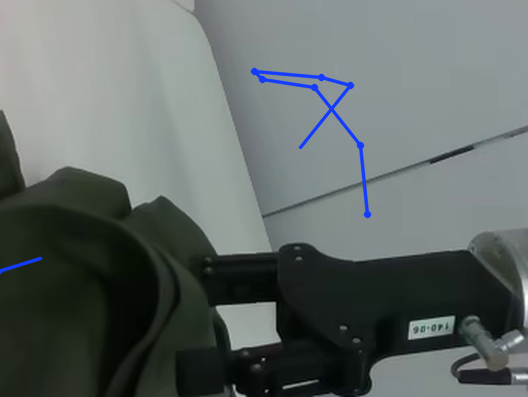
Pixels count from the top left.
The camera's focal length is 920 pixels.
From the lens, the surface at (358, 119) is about 85.1 cm away.
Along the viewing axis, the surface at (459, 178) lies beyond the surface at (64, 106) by 29.0 cm.
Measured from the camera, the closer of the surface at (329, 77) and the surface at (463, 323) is the surface at (463, 323).
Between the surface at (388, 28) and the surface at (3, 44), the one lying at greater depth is the surface at (388, 28).
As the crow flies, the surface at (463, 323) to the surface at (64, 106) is 27.2 cm.
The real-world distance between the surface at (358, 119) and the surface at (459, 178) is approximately 10.6 cm.
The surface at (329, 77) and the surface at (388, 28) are 6.9 cm apart.
